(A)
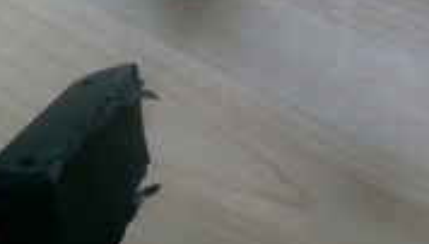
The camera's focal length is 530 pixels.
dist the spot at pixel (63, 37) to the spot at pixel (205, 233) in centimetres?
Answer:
6.5
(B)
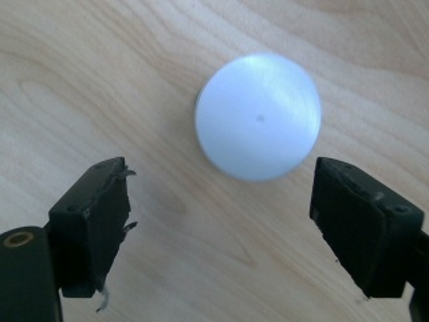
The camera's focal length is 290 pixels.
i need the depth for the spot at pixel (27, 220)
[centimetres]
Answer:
14.6
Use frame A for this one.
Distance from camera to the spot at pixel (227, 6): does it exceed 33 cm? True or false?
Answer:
False.
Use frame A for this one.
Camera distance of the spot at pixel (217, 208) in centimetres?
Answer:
14.0
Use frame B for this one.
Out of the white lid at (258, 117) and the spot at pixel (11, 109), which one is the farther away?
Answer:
spot at pixel (11, 109)
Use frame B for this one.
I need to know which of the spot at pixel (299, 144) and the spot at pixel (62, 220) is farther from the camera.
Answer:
spot at pixel (299, 144)
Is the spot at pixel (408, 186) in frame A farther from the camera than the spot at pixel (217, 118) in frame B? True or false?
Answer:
True.
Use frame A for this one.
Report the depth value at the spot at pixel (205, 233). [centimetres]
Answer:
14.0
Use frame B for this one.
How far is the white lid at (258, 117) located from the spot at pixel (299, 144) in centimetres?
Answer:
1.6
